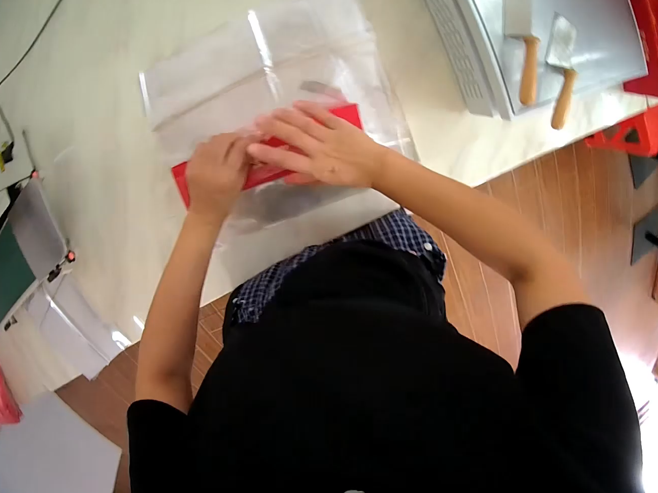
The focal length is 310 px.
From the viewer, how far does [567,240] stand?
4.646 feet

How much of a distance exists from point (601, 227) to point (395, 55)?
6.235 ft

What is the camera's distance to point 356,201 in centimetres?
53.0

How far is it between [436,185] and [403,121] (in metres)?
0.21

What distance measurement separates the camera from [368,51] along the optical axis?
42.4 centimetres

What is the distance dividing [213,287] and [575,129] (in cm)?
83.9

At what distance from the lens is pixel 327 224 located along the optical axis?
0.54 m

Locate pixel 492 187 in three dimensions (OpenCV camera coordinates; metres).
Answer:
(0.740, -0.274, 1.265)

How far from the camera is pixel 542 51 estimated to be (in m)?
0.30

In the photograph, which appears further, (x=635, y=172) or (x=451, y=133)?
(x=635, y=172)

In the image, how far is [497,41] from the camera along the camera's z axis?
0.30 m

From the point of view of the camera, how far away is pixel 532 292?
242 mm

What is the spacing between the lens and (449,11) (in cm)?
33.2

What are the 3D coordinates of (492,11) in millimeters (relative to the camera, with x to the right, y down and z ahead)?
(197, -314, 278)

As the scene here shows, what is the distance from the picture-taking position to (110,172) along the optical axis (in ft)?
1.54

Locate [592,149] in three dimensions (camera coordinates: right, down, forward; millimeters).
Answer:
(1386, -534, 1159)

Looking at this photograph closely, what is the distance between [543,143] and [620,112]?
0.929ft

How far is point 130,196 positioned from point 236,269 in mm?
257

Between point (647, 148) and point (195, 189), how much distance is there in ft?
5.14
